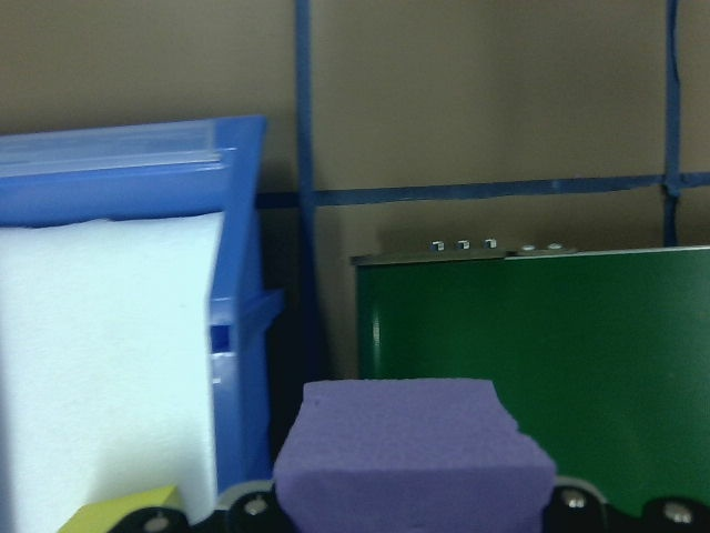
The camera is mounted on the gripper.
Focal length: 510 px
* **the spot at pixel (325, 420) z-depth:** 12.3 cm.
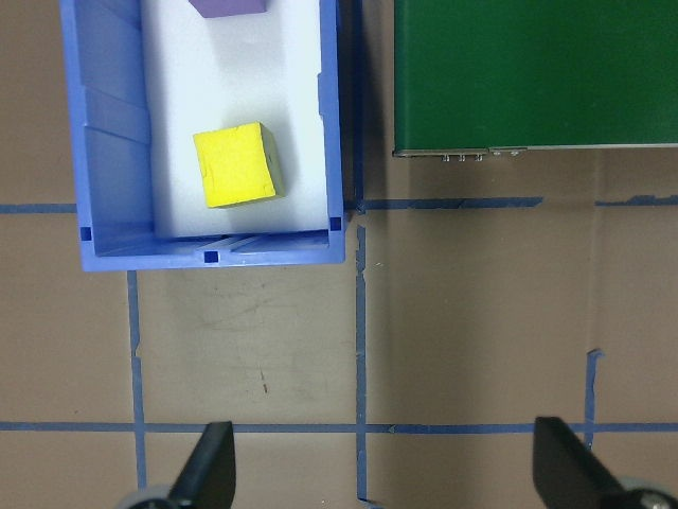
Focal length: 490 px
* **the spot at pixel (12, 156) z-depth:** 51.1 cm.
